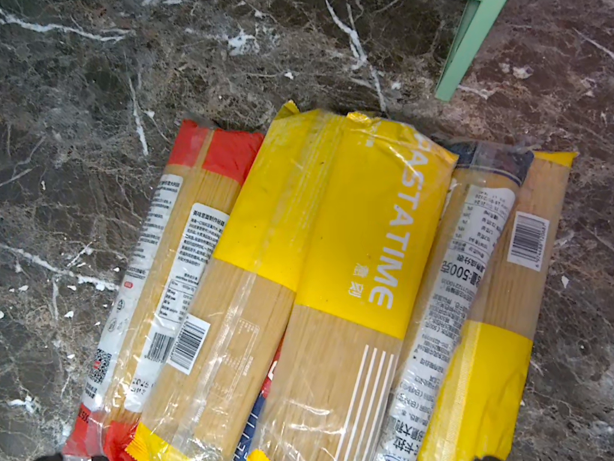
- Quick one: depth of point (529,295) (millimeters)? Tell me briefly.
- In this image, the depth of point (529,295) is roughly 311mm.
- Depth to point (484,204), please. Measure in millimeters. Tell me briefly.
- Point (484,204) has a depth from the camera of 304mm.
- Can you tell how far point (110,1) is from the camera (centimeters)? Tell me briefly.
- The range from the camera to point (110,1) is 42.9cm.
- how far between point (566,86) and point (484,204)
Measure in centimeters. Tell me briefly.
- Straight-line distance, point (566,86) to point (484,204): 16.5cm.
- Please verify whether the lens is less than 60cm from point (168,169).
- yes
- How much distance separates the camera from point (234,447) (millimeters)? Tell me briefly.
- Point (234,447) sits 277mm from the camera.
